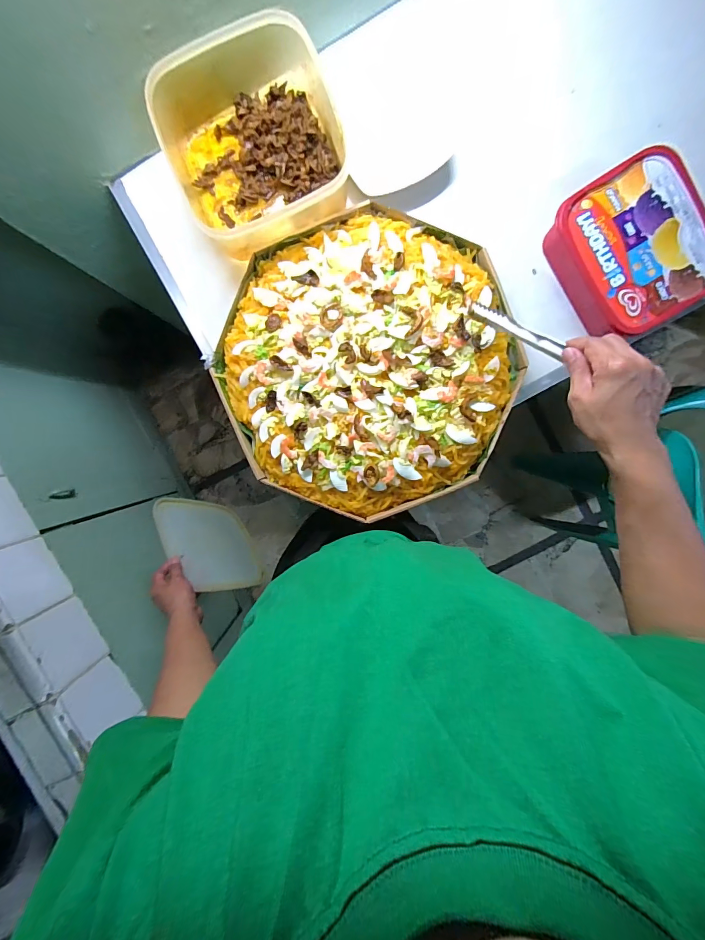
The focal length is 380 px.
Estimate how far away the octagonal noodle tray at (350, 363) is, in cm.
52.9
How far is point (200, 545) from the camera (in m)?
0.723
